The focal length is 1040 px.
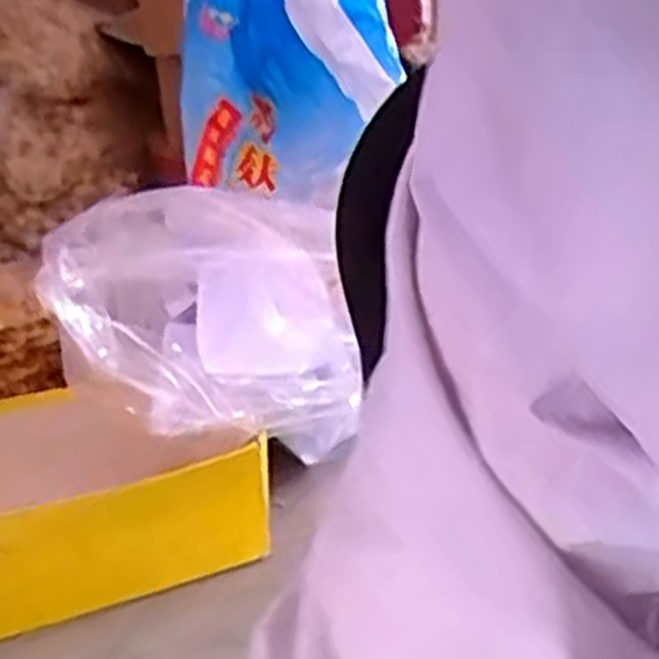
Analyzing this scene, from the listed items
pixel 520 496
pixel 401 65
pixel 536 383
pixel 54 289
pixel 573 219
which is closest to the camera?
pixel 573 219

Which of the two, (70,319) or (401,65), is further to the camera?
(401,65)

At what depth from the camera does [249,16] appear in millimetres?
1249

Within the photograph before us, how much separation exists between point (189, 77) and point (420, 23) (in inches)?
13.39

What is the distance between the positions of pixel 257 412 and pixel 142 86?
29.97 inches

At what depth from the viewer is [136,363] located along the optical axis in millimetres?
941

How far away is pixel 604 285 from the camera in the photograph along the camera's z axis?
197 millimetres

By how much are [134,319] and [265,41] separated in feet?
1.422

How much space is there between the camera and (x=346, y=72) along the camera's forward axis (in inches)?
48.76

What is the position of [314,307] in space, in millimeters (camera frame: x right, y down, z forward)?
(-14, -20, 961)

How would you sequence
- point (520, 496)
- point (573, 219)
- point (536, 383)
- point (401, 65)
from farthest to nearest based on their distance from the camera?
1. point (401, 65)
2. point (520, 496)
3. point (536, 383)
4. point (573, 219)

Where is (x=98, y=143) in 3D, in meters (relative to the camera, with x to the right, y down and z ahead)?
(-0.352, -0.283, 1.627)

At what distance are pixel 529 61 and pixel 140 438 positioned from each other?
2.869 feet

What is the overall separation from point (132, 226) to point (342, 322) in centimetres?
21.3

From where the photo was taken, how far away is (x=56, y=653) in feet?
2.827

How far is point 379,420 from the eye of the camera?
0.330 metres

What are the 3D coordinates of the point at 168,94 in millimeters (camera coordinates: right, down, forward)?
(-234, -342, 1554)

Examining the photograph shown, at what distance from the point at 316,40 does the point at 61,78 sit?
21.24 inches

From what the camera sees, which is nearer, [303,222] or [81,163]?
[303,222]

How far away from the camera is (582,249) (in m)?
0.197

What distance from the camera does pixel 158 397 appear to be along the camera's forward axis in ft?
3.168

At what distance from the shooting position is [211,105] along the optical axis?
4.120ft

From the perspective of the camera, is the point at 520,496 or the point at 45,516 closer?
the point at 520,496
